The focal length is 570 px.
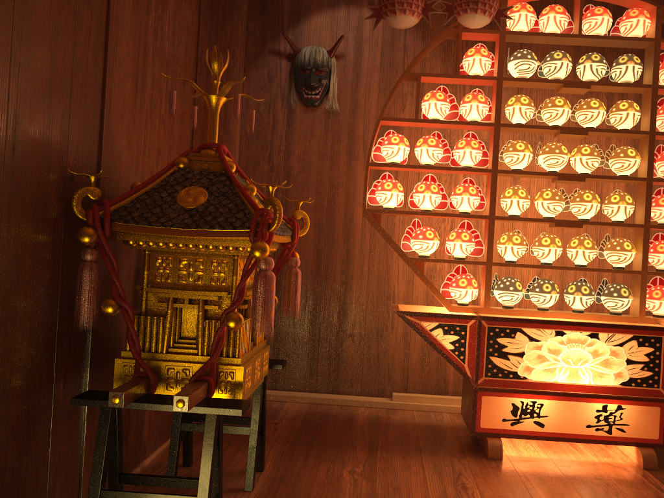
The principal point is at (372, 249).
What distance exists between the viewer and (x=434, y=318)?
2.60 metres

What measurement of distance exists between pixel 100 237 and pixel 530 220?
6.16 ft

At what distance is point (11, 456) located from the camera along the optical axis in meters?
1.41

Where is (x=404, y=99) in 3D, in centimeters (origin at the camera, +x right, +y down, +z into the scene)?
(19, -88, 336)

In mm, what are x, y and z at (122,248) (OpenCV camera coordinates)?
(-848, -1, 1951)

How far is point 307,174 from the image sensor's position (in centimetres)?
337

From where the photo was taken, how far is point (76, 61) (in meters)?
1.60

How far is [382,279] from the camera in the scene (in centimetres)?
336

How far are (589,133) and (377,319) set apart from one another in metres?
1.53

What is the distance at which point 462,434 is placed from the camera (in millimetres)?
2854

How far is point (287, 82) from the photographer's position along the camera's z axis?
337 centimetres

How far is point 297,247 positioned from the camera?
3.37 meters

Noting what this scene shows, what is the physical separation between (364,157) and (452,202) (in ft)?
2.63

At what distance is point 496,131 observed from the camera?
272 centimetres

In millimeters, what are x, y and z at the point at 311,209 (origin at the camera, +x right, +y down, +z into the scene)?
(-356, -234, 3368)

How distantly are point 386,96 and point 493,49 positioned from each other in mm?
683

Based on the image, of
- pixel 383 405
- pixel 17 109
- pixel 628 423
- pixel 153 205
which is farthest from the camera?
pixel 383 405

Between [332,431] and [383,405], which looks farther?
[383,405]

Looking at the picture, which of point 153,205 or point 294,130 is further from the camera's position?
point 294,130

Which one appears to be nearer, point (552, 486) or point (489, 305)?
point (552, 486)

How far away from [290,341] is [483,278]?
1.25 meters

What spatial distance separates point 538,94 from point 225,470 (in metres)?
2.59

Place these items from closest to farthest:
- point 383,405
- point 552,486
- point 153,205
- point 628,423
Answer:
1. point 153,205
2. point 552,486
3. point 628,423
4. point 383,405
